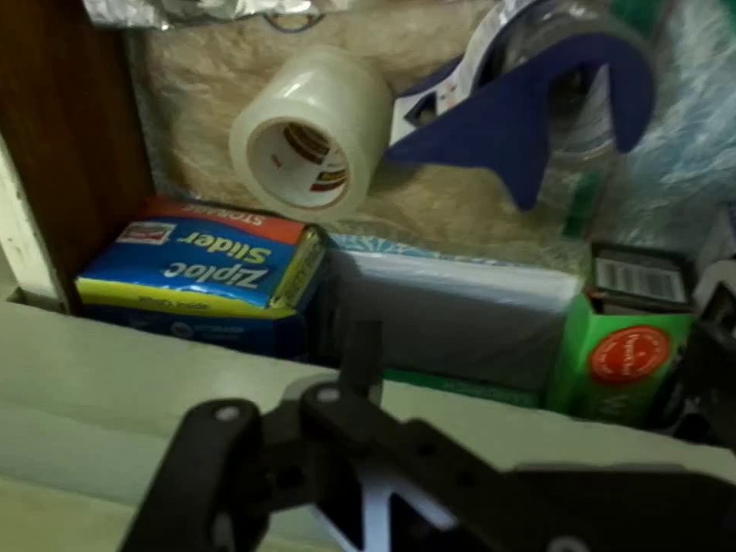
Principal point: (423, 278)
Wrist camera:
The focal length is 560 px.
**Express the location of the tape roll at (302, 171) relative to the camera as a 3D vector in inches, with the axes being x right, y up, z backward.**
(-2.2, 1.9, -10.1)

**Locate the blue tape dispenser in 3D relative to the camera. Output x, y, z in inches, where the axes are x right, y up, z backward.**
(0.7, 2.2, -7.6)

